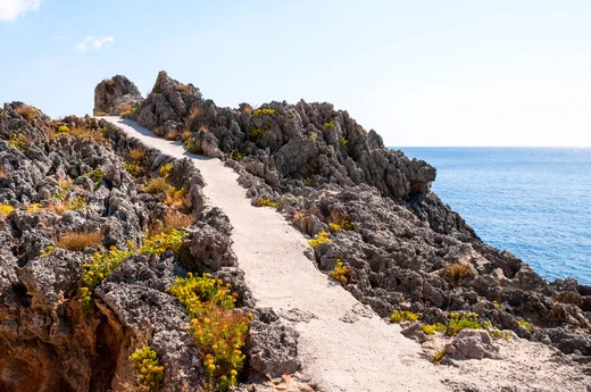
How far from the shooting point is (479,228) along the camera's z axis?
60371 mm

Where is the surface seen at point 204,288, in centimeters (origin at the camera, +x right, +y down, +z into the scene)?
(-211, 212, 1134)

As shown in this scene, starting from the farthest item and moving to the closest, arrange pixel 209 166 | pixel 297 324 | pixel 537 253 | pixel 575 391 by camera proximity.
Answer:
pixel 537 253 > pixel 209 166 > pixel 297 324 > pixel 575 391

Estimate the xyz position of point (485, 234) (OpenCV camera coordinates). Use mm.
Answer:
(21753, 4415, 56585)

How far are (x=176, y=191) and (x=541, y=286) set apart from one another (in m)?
15.5

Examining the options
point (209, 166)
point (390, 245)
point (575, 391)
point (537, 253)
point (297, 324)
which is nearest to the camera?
point (575, 391)

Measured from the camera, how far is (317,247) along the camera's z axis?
15.9 metres

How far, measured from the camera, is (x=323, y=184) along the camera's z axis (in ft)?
86.5

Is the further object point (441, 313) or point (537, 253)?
point (537, 253)

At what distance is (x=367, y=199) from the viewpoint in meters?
20.8

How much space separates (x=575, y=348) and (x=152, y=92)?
33.4 m

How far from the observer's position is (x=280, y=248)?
51.7 feet

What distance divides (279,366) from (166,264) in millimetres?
4158

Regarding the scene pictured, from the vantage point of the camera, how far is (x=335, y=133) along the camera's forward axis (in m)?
31.5

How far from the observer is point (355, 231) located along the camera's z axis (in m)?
17.8

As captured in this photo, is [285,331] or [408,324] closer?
[285,331]

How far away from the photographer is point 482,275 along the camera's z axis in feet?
50.5

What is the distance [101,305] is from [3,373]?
10.8ft

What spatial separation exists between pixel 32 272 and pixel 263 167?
16.9 m

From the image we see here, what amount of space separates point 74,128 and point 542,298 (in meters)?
26.8

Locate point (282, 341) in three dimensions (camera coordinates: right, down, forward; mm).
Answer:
(-265, 2946, 9995)

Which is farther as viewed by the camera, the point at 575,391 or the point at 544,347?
the point at 544,347

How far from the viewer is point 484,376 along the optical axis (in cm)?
976
